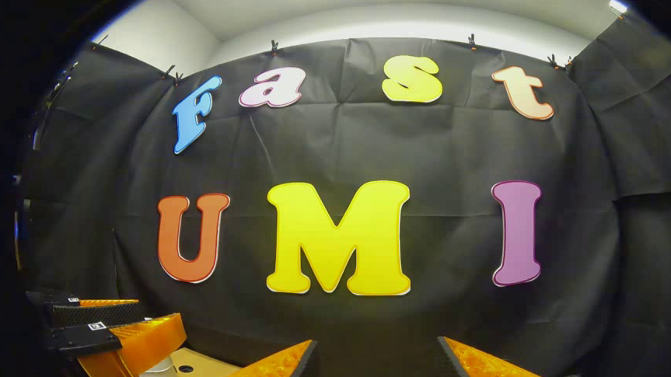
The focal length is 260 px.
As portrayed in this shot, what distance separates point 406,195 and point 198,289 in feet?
2.111

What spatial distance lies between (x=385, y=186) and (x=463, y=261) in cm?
26.7

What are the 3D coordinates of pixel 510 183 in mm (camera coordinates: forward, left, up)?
(511, -431, 36)

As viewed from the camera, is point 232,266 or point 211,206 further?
point 211,206

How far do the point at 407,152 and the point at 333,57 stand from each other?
52.2 cm

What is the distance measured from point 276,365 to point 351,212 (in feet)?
1.560

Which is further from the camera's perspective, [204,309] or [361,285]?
[204,309]

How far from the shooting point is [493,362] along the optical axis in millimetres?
74

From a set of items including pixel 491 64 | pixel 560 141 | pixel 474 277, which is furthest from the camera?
pixel 491 64

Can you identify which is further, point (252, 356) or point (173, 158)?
point (173, 158)

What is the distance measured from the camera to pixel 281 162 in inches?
25.98

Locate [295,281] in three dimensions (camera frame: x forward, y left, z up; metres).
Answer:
(0.541, 0.102, -0.240)

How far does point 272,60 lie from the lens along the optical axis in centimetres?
84.8

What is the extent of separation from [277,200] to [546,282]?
29.05 inches

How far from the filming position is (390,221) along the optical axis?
0.539 meters

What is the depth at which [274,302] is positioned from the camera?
54.1cm

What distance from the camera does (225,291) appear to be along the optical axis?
0.567 meters

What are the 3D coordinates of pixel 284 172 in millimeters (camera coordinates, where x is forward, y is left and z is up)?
(647, 134, 52)

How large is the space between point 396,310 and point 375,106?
0.619 meters

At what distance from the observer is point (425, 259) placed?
0.498m

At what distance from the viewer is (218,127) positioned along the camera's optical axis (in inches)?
29.57

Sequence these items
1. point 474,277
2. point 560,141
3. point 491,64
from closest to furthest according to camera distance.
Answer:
point 474,277
point 560,141
point 491,64

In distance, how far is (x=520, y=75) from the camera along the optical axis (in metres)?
0.660
